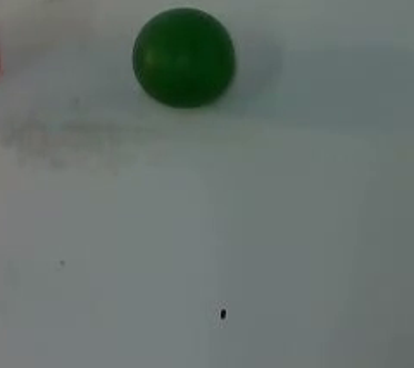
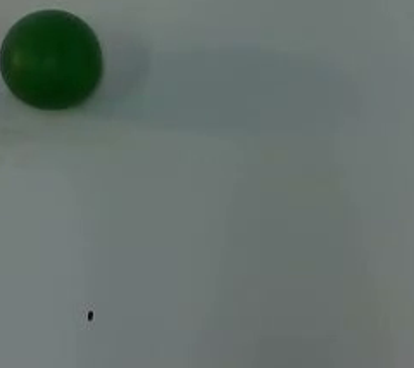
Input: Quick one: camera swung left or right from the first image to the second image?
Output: Right.
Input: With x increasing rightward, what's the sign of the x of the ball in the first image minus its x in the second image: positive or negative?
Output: Positive.
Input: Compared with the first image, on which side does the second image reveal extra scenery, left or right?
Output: Right.
